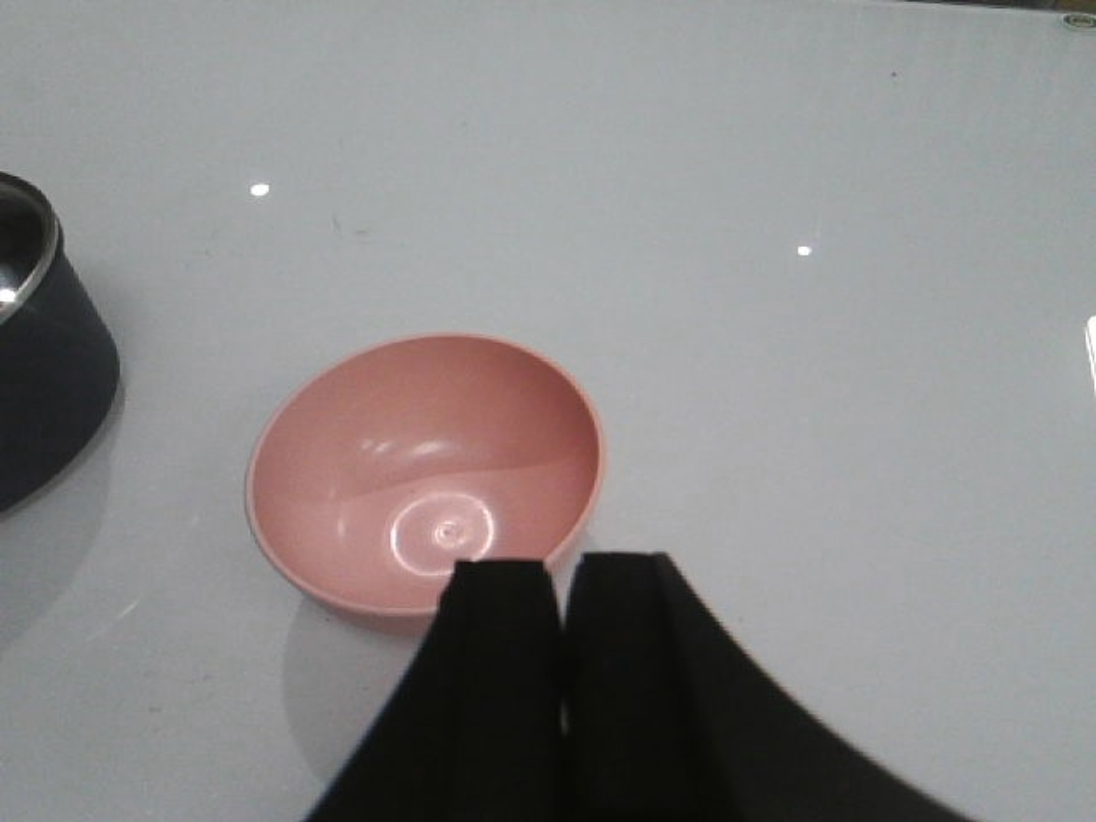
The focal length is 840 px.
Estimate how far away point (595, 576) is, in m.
0.10
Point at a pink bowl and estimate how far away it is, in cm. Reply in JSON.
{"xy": [432, 452], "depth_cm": 37.3}
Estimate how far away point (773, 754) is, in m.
0.07
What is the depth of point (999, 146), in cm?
55.5
